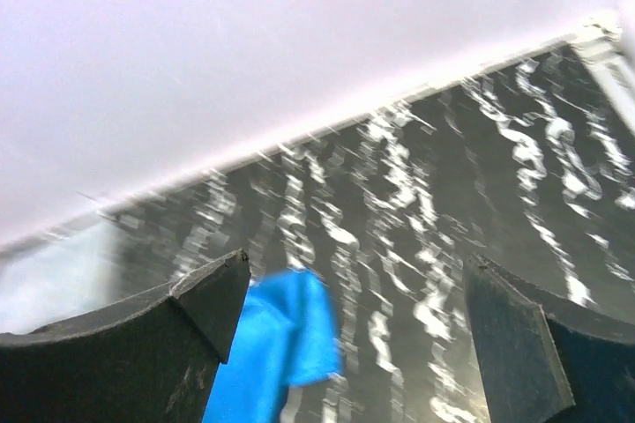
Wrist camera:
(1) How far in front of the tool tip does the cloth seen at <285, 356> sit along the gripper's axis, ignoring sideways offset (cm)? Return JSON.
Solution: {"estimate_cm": 5.0}
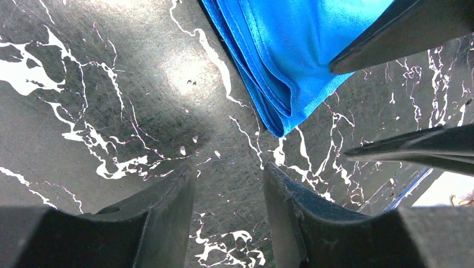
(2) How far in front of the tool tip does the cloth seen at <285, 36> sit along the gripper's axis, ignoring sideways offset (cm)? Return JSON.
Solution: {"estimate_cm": 7.6}
